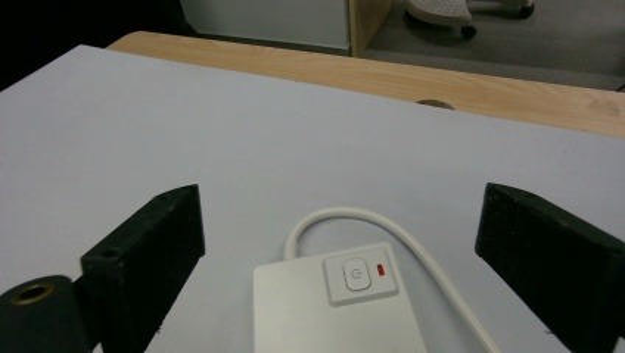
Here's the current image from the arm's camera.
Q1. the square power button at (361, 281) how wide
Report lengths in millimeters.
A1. 37

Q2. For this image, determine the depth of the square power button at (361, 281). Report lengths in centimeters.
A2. 17.7

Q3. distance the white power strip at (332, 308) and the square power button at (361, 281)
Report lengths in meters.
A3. 0.022

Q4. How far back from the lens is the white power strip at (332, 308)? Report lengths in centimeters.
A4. 17.2

